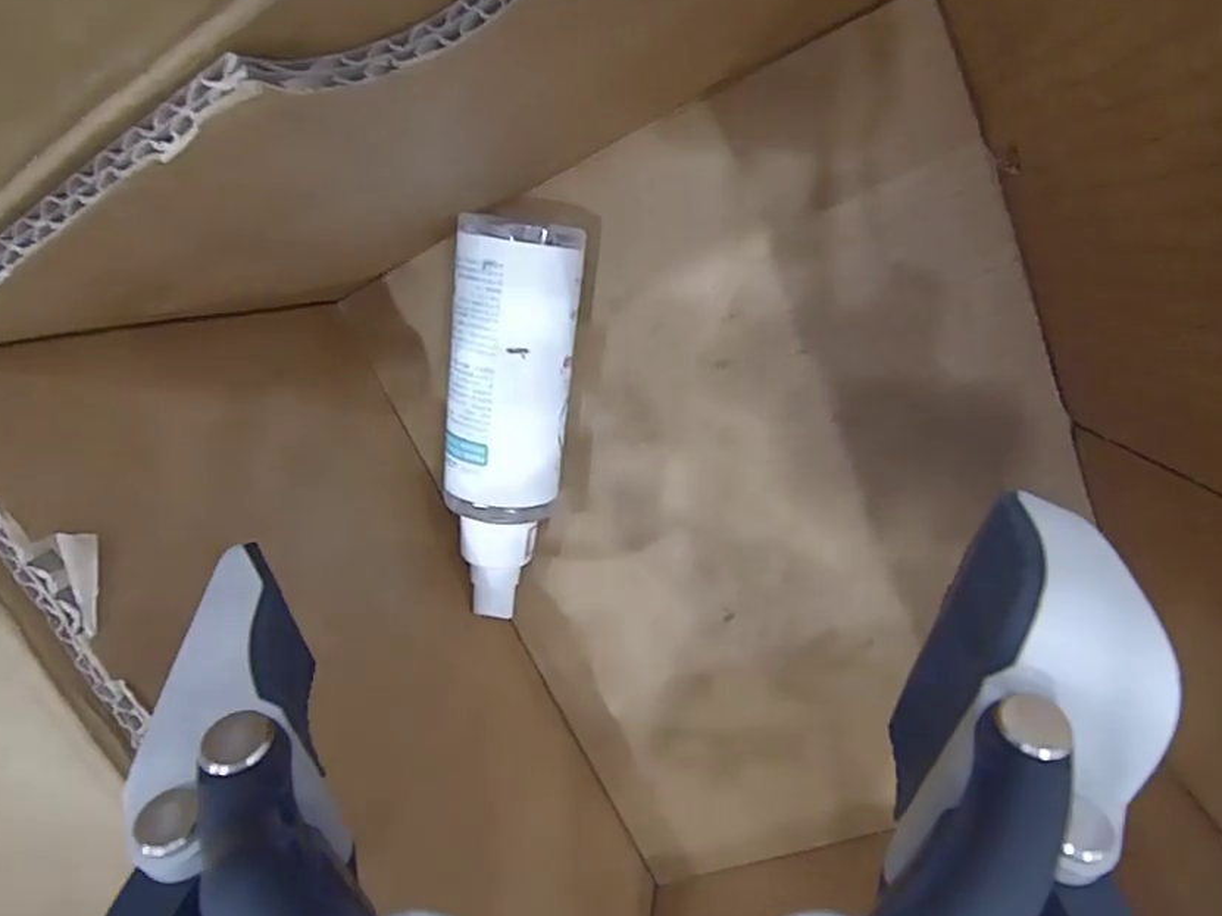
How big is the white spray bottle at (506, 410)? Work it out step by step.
True span ≈ 14.1 cm
Edges: (487, 617), (524, 220)
Apparent span = √((524 − 487)² + (617 − 220)²) = 399 px
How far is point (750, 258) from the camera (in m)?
0.234
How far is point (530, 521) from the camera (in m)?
0.249
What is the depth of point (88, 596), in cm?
14.1
